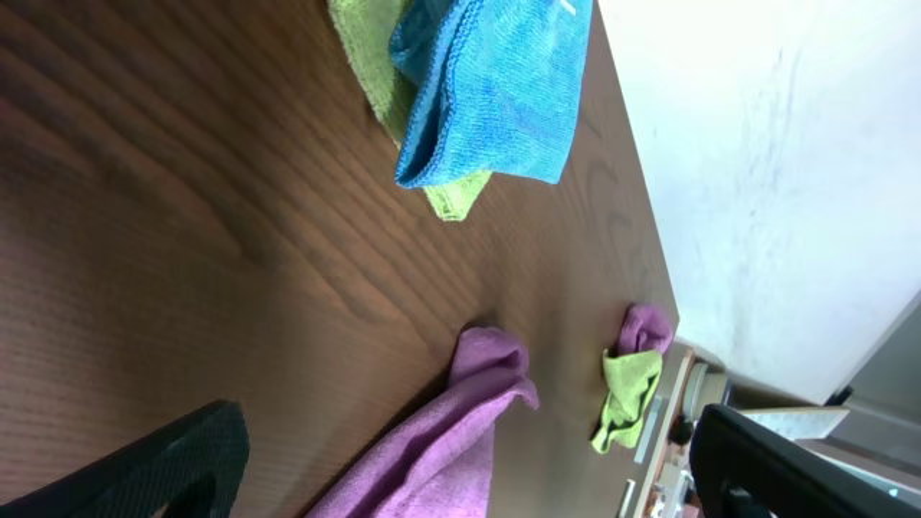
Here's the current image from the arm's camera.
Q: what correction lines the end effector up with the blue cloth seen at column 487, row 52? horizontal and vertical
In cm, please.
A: right by 1.1, up by 6.4
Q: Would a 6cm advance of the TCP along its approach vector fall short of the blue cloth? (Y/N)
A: Y.
